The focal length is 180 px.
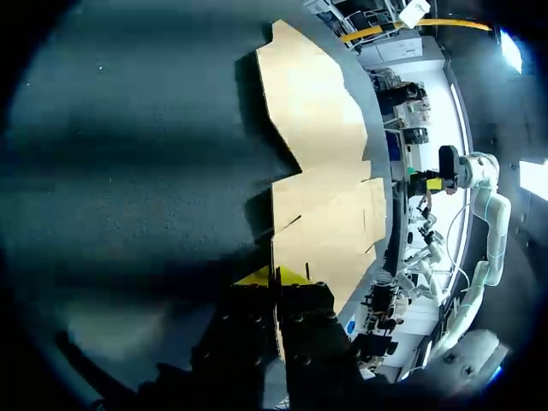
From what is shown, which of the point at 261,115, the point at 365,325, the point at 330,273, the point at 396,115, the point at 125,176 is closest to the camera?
the point at 125,176

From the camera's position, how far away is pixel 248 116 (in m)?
0.118

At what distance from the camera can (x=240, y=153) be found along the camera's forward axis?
0.113 m

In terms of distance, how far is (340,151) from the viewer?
8.46 inches

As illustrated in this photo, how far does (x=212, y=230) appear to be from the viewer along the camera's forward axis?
0.324 feet

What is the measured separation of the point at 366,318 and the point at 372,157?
5.712m

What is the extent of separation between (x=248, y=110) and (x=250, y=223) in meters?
0.079

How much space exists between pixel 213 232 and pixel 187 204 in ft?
0.075

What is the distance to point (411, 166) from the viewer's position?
3.424 meters

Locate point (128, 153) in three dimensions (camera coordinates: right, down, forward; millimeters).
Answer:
(-71, -23, 63)

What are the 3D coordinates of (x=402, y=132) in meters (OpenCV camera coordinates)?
(2.853, -1.556, 3.138)

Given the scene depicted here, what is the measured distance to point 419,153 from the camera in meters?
3.203

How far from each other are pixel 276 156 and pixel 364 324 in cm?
570.6

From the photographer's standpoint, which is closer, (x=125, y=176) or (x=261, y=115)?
(x=125, y=176)

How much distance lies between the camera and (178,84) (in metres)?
0.078

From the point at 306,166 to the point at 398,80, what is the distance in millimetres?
4898

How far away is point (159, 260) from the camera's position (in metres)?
0.075

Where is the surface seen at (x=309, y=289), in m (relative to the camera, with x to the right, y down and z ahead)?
(0.017, 0.045, 0.082)

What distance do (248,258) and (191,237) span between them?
4.3 centimetres

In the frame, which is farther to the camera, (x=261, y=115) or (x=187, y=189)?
(x=261, y=115)

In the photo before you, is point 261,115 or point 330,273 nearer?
point 261,115

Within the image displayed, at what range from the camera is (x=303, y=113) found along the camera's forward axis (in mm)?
156

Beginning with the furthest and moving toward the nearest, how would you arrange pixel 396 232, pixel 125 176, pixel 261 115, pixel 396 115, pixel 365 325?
pixel 365 325 → pixel 396 115 → pixel 396 232 → pixel 261 115 → pixel 125 176
